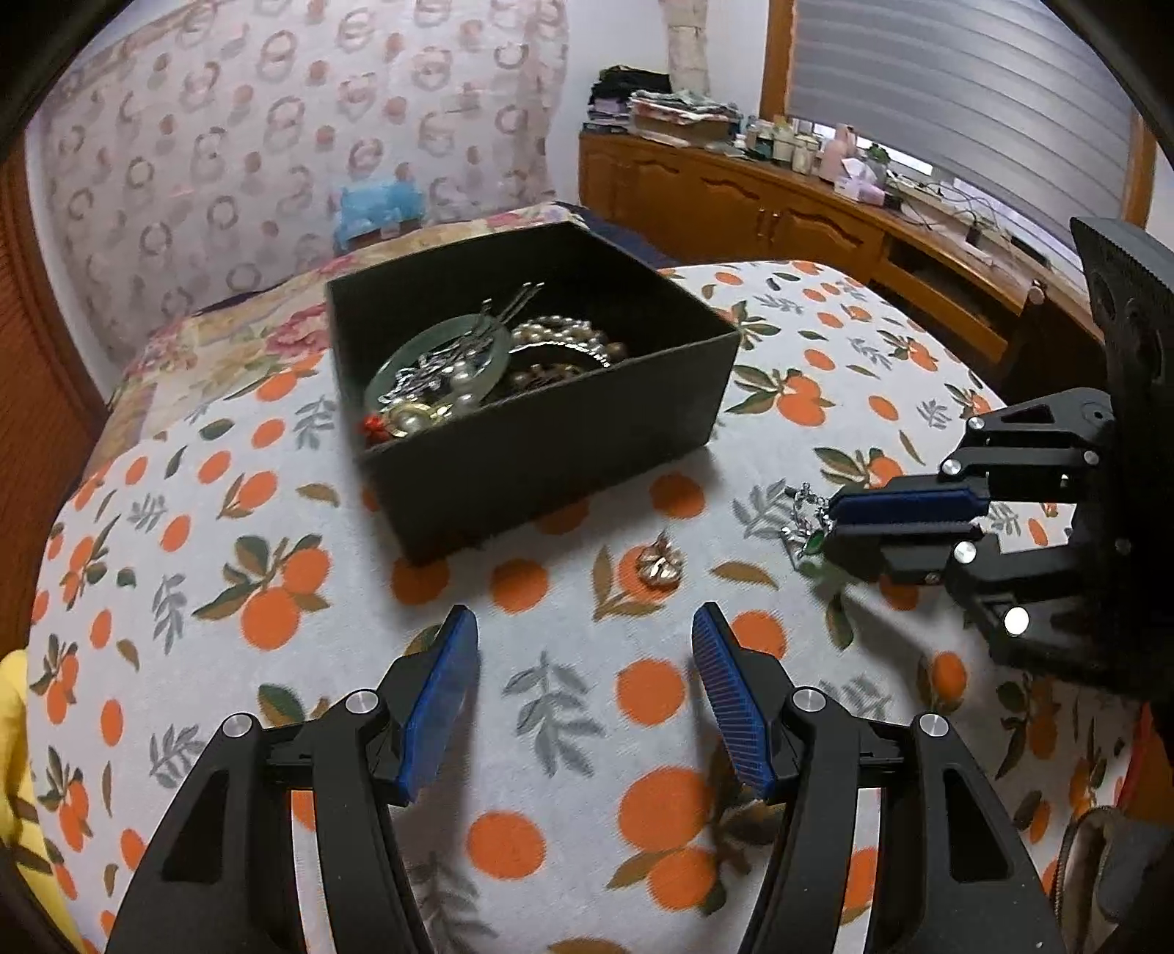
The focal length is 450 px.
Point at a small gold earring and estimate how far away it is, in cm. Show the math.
Pixel: (659, 563)
Endpoints: (645, 547), (678, 584)
Apparent size = √((678 - 645)² + (584 - 547)²) = 50 px
Physical size ≈ 1.7 cm
Distance from the camera = focal length · physical size / apparent size = 450 · 1.7 / 50 = 15.3 cm
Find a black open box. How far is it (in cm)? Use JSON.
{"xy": [558, 434], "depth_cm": 13.1}
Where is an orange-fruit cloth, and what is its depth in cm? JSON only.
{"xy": [221, 588], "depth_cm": 13.2}
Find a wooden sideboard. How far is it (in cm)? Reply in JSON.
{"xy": [808, 221], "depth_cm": 104.1}
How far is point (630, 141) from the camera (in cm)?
144.5
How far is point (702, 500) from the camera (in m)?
0.168
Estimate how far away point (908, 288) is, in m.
0.879
